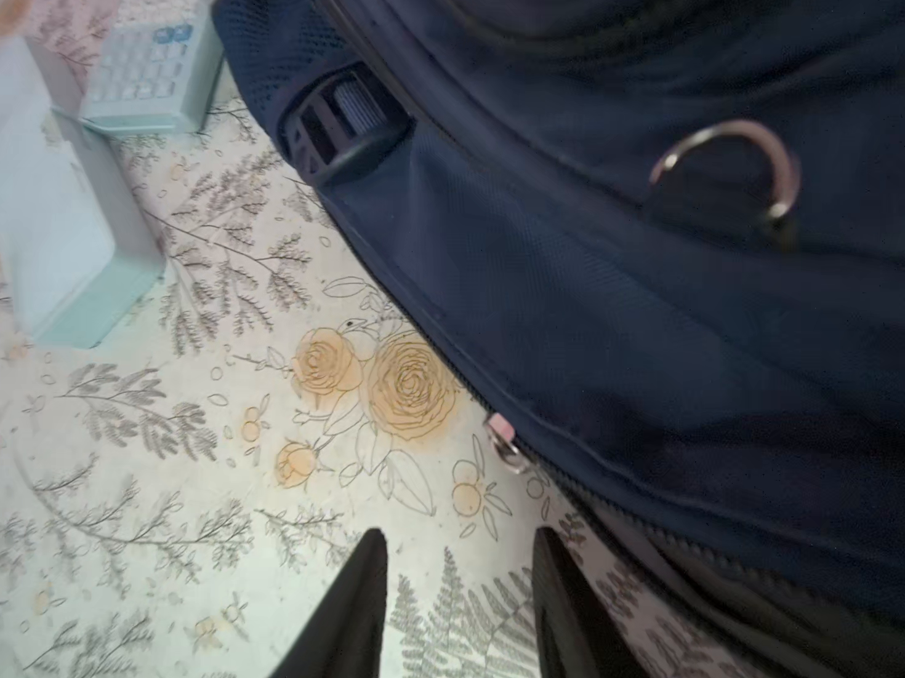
Prompt: which way to slide the pale blue box at <61, 213> so it lines up with the gripper, left or right in the photo?
Response: right

Prompt: Will moving the gripper forward by 40 centimeters undershoot the calculator at the fingertips?
Response: nope

Prompt: If the gripper heads right from where it is now, is it moving away from the calculator?
Response: yep

Prompt: Which way in the image, up or down, should the robot move the calculator to put it at the pale blue box at <61, 213>?
Response: down

